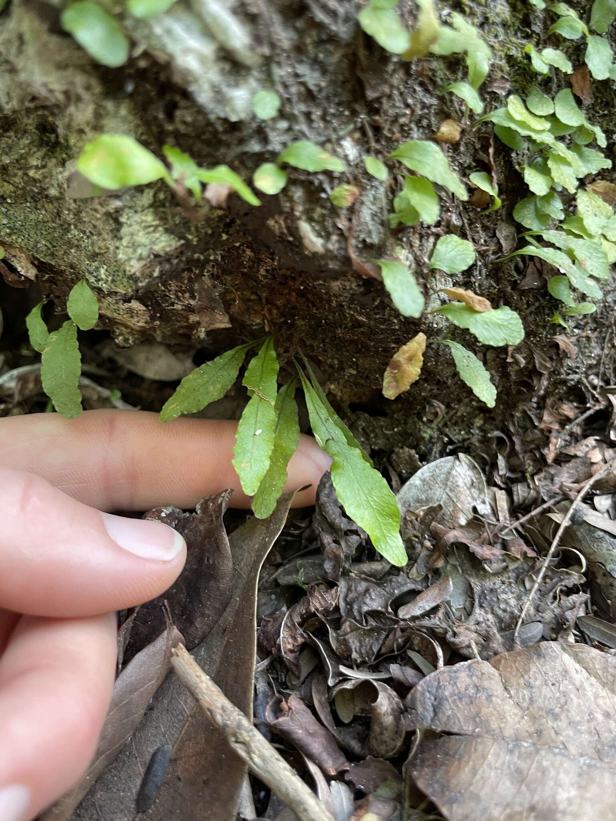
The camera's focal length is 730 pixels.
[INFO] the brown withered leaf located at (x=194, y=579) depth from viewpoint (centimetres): 13.5
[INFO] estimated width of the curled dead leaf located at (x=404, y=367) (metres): 0.006
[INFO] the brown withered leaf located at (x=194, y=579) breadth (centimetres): 2.0
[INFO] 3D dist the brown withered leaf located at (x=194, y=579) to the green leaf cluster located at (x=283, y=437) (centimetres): 3.2
